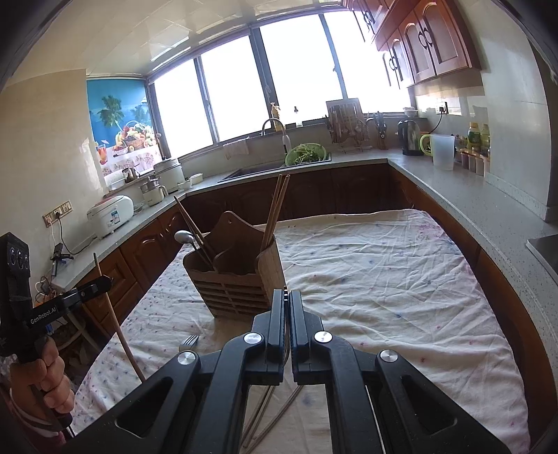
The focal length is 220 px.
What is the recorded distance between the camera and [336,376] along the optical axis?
0.184 ft

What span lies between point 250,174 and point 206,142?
102.3cm

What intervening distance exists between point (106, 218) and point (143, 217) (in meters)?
0.266

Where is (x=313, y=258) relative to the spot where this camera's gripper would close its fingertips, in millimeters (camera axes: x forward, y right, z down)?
(357, 68, 8)

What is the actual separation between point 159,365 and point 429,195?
0.879 m

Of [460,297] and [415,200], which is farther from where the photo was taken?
[415,200]

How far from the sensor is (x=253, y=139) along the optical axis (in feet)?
5.633

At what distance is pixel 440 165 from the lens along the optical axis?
2.458ft

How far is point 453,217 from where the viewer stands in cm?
45.3

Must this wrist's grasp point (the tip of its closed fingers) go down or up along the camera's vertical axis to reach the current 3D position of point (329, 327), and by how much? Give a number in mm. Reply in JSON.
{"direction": "down", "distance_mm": 101}

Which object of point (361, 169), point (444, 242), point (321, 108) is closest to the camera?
point (444, 242)

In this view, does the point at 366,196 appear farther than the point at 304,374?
Yes

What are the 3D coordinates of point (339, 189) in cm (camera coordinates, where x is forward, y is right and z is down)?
(125.9, 34.0, -30.8)

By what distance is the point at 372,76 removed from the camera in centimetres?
137.3

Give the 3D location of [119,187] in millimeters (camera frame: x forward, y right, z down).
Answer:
(1370, -1369, -432)

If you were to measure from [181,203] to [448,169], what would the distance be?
65.44 inches

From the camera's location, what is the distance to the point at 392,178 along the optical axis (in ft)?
3.552

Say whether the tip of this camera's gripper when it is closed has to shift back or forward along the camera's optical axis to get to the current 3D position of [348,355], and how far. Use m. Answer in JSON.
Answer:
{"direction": "back", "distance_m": 0.063}

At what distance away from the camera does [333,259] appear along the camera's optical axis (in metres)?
0.471

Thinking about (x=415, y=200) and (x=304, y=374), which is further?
(x=415, y=200)

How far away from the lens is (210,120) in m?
1.858

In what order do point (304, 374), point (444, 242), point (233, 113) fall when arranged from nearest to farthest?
point (304, 374) → point (444, 242) → point (233, 113)

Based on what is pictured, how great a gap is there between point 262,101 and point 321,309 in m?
1.974

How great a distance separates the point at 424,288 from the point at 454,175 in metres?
0.649

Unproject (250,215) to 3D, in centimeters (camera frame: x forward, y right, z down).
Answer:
(147.4, -23.1, -16.3)

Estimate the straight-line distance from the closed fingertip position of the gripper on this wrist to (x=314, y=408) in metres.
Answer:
0.190

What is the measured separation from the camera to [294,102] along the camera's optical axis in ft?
5.409
